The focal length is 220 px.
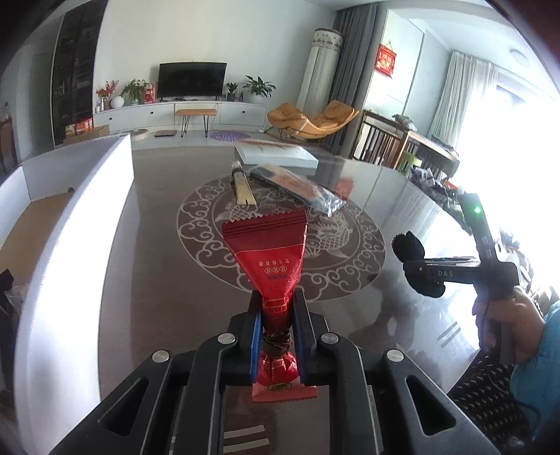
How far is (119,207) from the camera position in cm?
29.4

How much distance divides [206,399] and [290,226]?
89 mm

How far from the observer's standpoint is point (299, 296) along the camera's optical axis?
10.4 cm

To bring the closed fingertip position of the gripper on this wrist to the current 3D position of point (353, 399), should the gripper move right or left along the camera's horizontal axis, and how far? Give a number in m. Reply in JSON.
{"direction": "right", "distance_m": 0.022}

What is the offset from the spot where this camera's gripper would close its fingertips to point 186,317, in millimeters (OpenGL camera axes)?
(-93, -45, -76)

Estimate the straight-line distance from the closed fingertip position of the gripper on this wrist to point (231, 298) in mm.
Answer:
120

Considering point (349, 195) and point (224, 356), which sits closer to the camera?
point (224, 356)

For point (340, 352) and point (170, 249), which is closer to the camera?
point (340, 352)

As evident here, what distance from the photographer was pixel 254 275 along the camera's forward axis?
0.10m

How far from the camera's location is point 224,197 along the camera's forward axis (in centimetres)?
38.8

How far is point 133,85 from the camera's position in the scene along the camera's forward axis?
1846mm

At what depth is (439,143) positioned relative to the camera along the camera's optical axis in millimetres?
2189

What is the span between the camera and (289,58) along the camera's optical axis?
7.585ft

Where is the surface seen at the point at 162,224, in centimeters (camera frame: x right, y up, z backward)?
(-17.5, 2.8, -30.3)

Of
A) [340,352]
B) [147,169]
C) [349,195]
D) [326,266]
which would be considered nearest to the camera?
[340,352]

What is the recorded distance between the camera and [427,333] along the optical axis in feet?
0.78

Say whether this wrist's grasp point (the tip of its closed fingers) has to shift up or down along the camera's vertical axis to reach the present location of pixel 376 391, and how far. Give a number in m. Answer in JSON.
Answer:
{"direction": "down", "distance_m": 0.020}

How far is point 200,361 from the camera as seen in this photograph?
6.2 centimetres

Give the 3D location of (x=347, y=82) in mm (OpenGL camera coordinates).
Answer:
(1017, 2256, -2315)

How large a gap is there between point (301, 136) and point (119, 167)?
2.27 meters

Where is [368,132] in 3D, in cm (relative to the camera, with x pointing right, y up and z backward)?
(124.6, 146.2, -242.6)

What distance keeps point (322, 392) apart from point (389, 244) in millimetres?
315

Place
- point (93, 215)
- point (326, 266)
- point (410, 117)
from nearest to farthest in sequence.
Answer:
point (93, 215)
point (326, 266)
point (410, 117)

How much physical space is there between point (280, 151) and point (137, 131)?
8.894ft

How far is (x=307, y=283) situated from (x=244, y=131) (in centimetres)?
299.7

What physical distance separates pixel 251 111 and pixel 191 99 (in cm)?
88.5

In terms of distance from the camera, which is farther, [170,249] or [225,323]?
[170,249]
